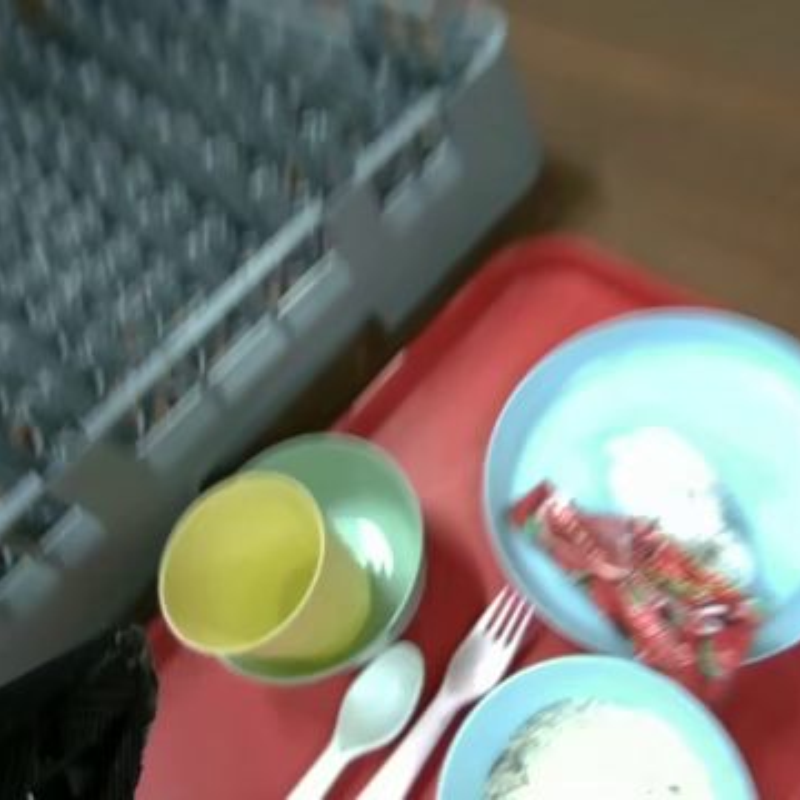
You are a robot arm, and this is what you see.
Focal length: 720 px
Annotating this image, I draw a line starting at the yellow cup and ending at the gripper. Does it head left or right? right
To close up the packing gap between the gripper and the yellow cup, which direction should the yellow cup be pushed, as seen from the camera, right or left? right
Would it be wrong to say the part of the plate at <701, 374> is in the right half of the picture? no
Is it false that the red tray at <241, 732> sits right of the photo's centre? yes
